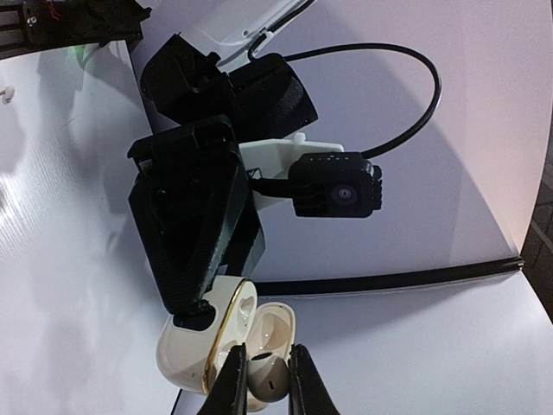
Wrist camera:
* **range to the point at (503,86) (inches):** 18.4
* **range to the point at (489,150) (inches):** 21.7
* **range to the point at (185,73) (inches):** 9.0
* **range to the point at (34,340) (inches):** 10.6
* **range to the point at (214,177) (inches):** 5.7
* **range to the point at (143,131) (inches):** 22.3
